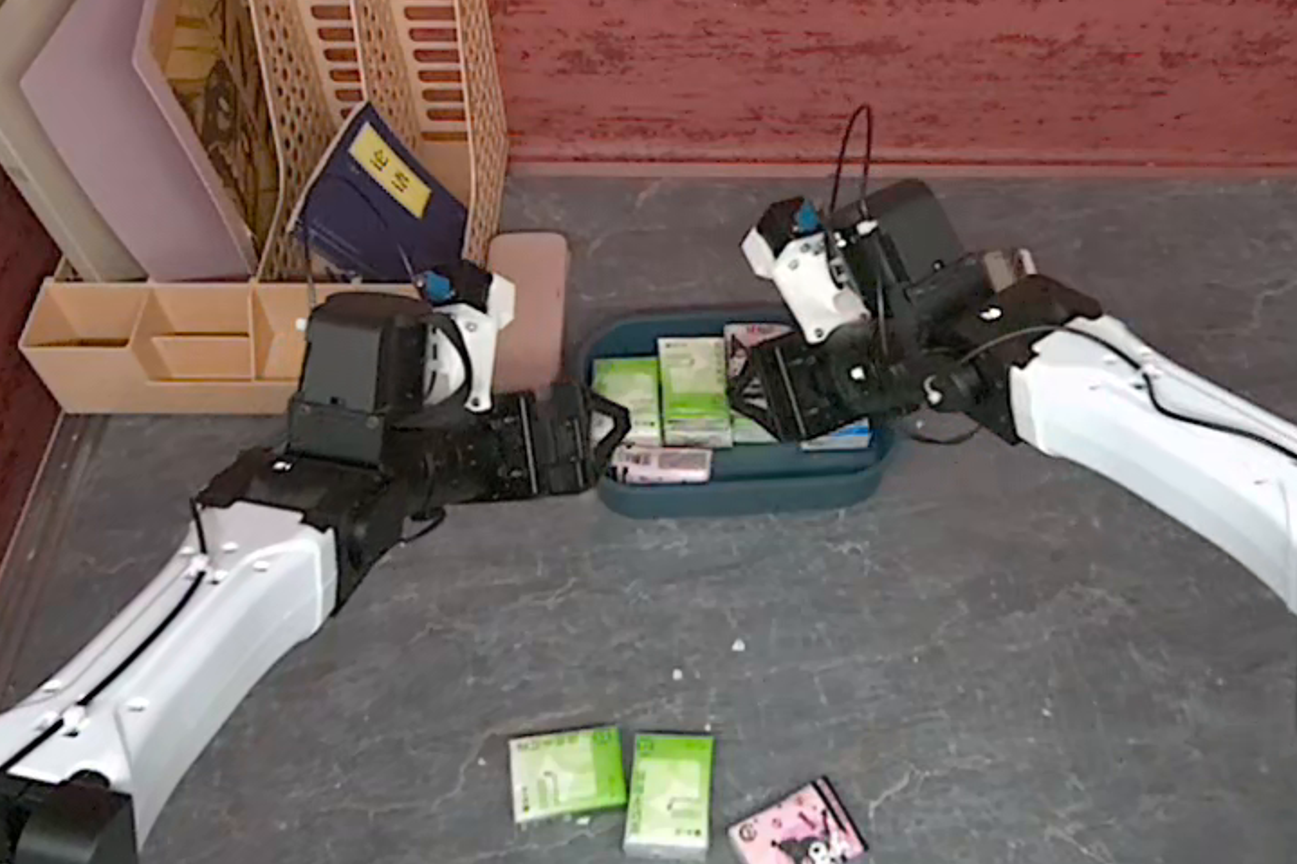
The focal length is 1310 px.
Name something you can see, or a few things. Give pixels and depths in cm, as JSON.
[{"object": "pink tissue pack bottom", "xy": [812, 830], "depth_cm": 82.8}, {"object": "beige folder", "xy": [8, 20], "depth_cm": 90.6}, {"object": "lilac folder", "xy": [89, 83], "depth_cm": 92.0}, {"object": "gold patterned book", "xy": [204, 58], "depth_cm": 101.8}, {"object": "dark blue booklet", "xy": [372, 202], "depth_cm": 106.8}]
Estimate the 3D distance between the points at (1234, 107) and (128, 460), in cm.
101.4
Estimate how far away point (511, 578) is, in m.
0.970
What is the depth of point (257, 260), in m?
1.044
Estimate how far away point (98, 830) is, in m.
0.424
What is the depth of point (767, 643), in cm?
93.9
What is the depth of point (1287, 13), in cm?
113.5
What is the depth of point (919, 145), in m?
1.258
